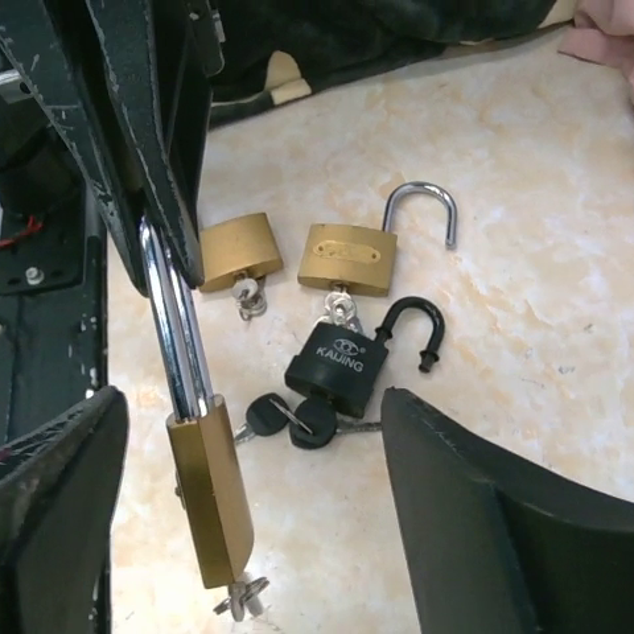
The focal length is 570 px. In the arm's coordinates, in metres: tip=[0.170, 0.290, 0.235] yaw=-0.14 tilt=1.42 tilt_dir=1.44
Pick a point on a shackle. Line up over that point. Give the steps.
Shackle: pixel (415, 188)
Going straight down, the gripper lands at: (297, 551)
Gap right in the picture: about 0.103 m
Gap up in the picture: about 0.268 m
Picture right, in the arm's axes = (cos(yaw), sin(yaw)) = (cos(-0.14), sin(-0.14)) = (0.990, -0.140)
Picture up, in the arm's axes = (-sin(yaw), cos(yaw)) = (0.140, 0.990)
Move = gap right * picture right + gap up * picture up = 0.103 * (0.990, -0.140) + 0.268 * (0.140, 0.990) = (0.139, 0.251) m
Goal = tip + move = (0.170, 0.290) + (0.139, 0.251) = (0.309, 0.541) m
Distance to move = sqrt(0.139^2 + 0.251^2) = 0.287 m
Lined up before moving (within 0.02 m)? 0.287 >= 0.02, so no
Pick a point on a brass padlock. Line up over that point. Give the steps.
Brass padlock: pixel (237, 243)
Going straight down, the gripper lands at: (297, 551)
Gap right in the picture: about -0.040 m
Gap up in the picture: about 0.217 m
Picture right, in the arm's axes = (cos(yaw), sin(yaw)) = (cos(-0.14), sin(-0.14)) = (0.990, -0.140)
Picture up, in the arm's axes = (-sin(yaw), cos(yaw)) = (0.140, 0.990)
Move = gap right * picture right + gap up * picture up = -0.040 * (0.990, -0.140) + 0.217 * (0.140, 0.990) = (-0.009, 0.220) m
Goal = tip + move = (0.170, 0.290) + (-0.009, 0.220) = (0.161, 0.510) m
Distance to move = sqrt((-0.009)^2 + 0.220^2) = 0.220 m
Lined up before moving (within 0.02 m)? 0.220 >= 0.02, so no
